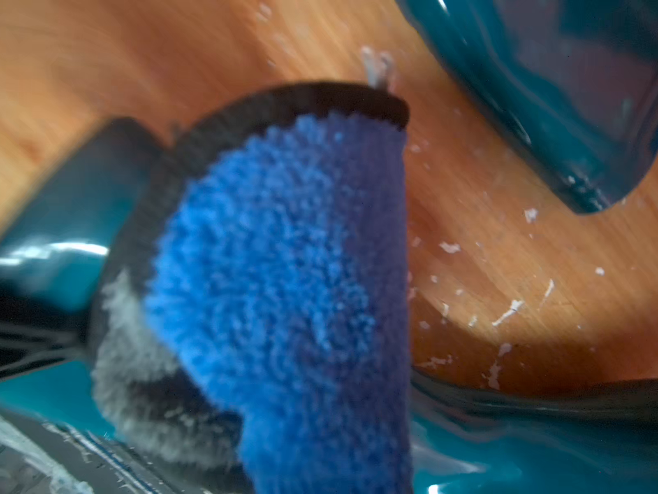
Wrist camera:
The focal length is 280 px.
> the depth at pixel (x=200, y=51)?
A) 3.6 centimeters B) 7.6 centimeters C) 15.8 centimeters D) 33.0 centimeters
C
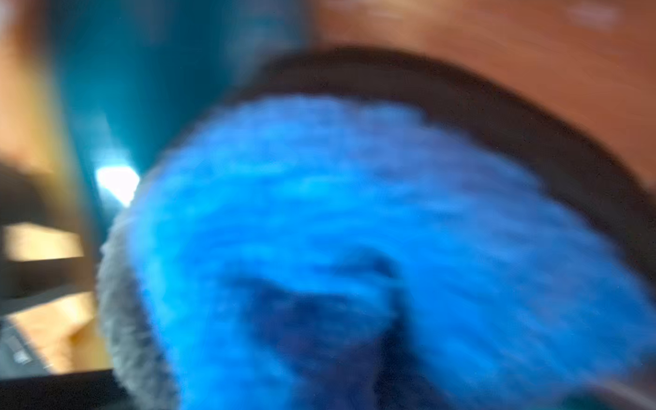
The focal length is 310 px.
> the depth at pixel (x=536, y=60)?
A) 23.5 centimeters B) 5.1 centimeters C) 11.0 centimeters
C
